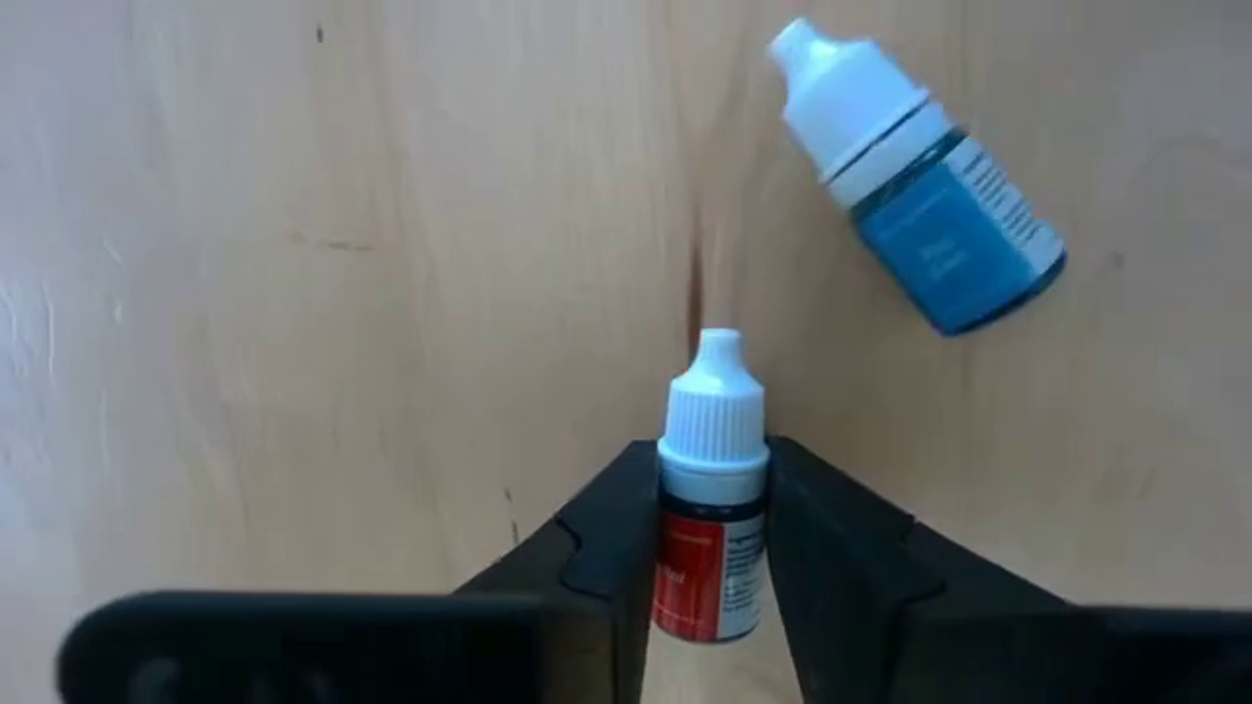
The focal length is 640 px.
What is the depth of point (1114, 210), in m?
0.097
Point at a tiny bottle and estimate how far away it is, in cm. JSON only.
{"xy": [949, 227], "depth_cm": 8.5}
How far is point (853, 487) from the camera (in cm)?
8.3
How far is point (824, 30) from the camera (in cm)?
10.0
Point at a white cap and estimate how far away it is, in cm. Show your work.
Pixel: (711, 448)
Edges: (713, 329), (713, 503)
Span in pixels = 503 - 329 = 174 px
Real span ~ 2.7 cm
Depth = focal length * real span / span in pixels = 640 * 2.7 / 174 = 9.9 cm
